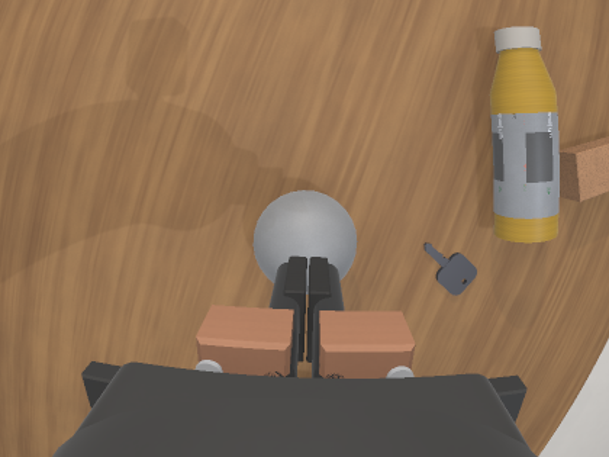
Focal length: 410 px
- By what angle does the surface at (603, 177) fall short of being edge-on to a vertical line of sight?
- 90°
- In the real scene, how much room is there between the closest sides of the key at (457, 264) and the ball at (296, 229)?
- 5.6 cm
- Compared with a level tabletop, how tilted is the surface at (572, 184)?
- 89°
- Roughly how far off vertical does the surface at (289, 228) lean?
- 54°
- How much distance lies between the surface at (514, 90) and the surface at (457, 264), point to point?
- 11.9 cm
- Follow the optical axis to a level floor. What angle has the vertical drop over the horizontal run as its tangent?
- 76°
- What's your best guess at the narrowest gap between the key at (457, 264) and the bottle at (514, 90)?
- 2.5 cm
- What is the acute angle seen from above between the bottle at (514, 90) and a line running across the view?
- 85°
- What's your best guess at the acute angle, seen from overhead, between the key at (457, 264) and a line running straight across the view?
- 42°
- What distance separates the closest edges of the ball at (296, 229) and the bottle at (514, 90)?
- 9.5 cm
